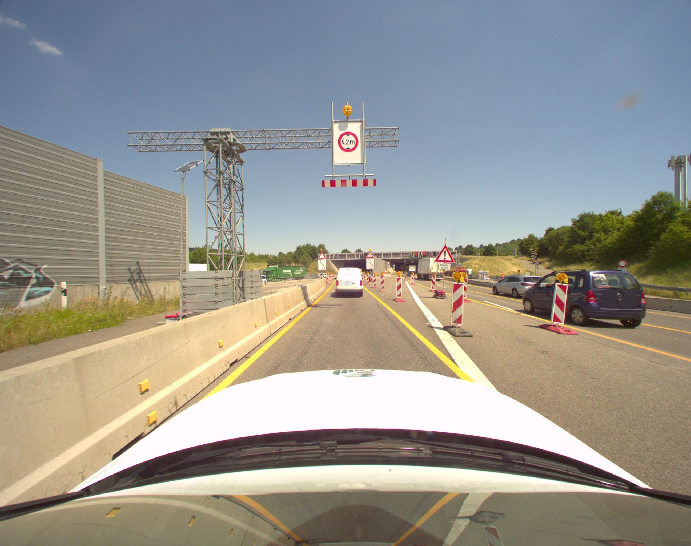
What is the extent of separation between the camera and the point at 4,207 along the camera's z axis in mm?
8040

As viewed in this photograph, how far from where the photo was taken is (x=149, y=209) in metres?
12.4

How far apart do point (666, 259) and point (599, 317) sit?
4477 cm

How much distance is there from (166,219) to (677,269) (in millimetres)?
47461

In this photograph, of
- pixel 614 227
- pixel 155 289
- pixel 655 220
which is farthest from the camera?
pixel 614 227

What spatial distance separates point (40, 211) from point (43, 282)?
7.84 feet

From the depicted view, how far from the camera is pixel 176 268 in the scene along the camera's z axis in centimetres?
1376

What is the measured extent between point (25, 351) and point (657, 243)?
5767 centimetres

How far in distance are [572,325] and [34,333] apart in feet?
44.8

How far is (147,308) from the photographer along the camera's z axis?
33.9 feet

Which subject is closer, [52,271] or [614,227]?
[52,271]

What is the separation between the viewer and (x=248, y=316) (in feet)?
17.1

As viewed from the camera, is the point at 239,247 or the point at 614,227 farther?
the point at 614,227

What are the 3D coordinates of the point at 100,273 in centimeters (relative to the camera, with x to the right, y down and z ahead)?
(-1008, 9, 1042)

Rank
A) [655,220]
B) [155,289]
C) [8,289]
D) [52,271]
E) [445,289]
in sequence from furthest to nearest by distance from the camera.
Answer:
[655,220] → [445,289] → [155,289] → [52,271] → [8,289]

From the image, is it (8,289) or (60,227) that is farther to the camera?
(60,227)

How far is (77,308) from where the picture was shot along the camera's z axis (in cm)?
942

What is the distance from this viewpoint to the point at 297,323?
7.73 metres

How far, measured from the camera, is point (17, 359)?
4.71 m

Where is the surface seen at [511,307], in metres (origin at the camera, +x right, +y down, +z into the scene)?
(7.15, 1.57, 11.42)

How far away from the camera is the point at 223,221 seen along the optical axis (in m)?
8.93

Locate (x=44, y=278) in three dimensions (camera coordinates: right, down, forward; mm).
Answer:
(-10555, 245, 8920)

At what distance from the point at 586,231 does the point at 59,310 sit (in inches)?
3145
